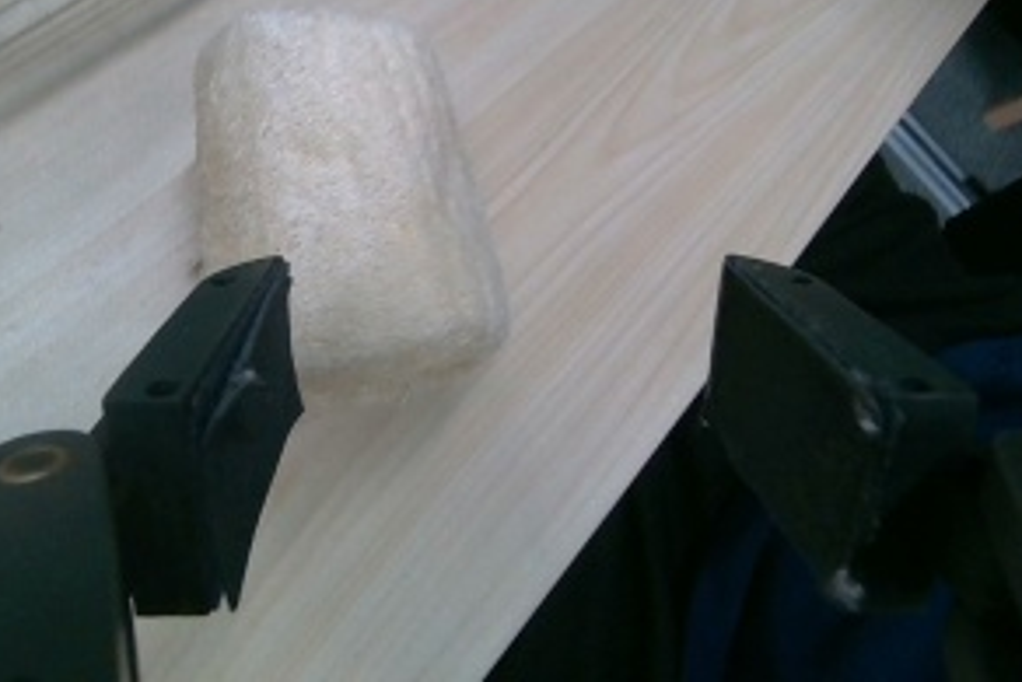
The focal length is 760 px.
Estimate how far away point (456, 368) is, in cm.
14.8
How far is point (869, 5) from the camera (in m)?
0.314
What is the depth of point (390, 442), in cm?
19.7
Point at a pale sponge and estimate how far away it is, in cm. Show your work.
Location: (334, 180)
Opposite edges: (200, 240), (467, 166)
Span in pixels = sqrt((467 - 200)**2 + (240 - 166)**2) = 277 px
Actual span ~ 5.8 cm
Distance = focal length * actual span / span in pixels = 760 * 5.8 / 277 = 15.9 cm
